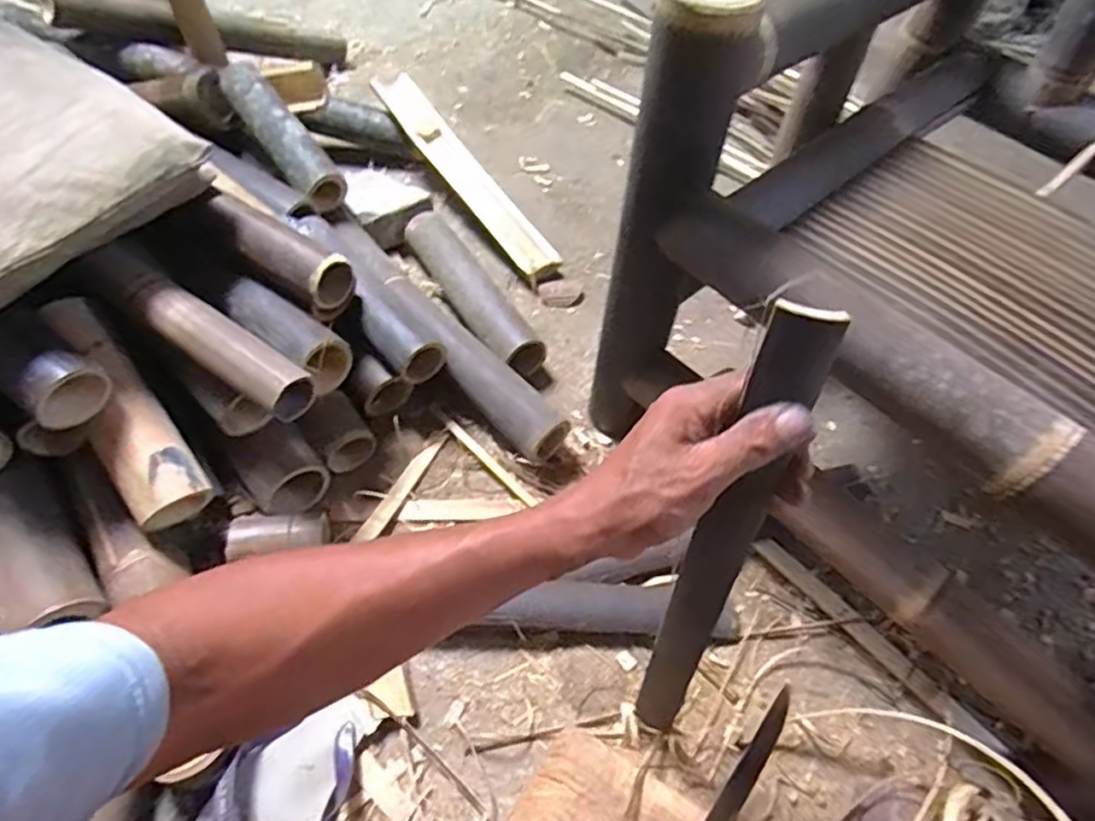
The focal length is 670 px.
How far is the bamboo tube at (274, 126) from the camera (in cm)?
93.4
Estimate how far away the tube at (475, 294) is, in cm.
91.3
